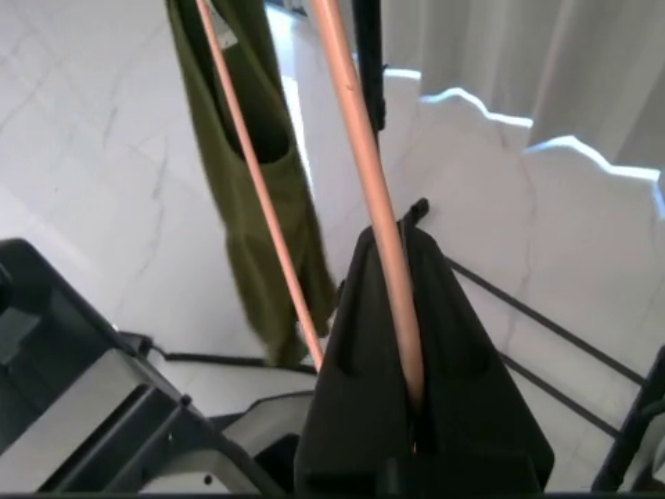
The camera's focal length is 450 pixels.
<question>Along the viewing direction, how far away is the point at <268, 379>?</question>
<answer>Roughly 110.7 centimeters.</answer>
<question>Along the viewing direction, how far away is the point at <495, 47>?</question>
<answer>Roughly 129.9 centimeters.</answer>
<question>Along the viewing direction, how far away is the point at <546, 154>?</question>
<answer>Roughly 136.8 centimeters.</answer>
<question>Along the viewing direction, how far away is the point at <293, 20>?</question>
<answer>Roughly 188.2 centimeters.</answer>
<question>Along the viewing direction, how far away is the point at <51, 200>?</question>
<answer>Roughly 151.3 centimeters.</answer>
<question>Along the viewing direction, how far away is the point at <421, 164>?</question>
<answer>Roughly 141.5 centimeters.</answer>
